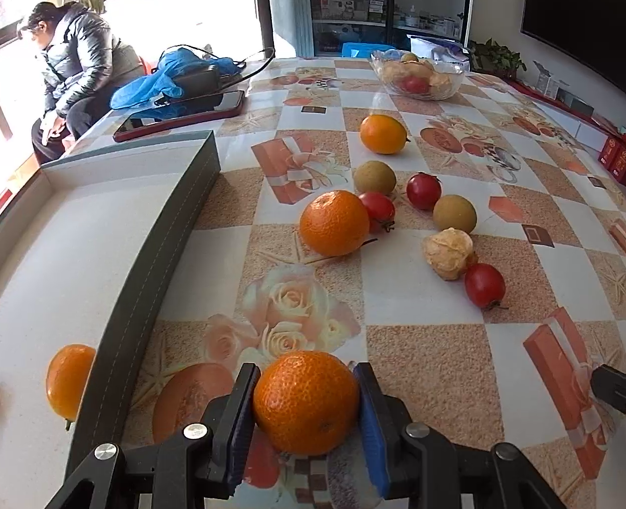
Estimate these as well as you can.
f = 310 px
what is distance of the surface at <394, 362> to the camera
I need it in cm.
Approx. 12.6 cm.
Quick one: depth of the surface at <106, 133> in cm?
Approx. 32.6 cm.
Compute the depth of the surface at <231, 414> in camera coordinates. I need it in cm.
Approx. 8.0 cm.
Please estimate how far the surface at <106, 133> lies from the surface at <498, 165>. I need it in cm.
Approx. 46.1 cm.
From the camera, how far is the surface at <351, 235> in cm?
Approx. 14.9 cm.
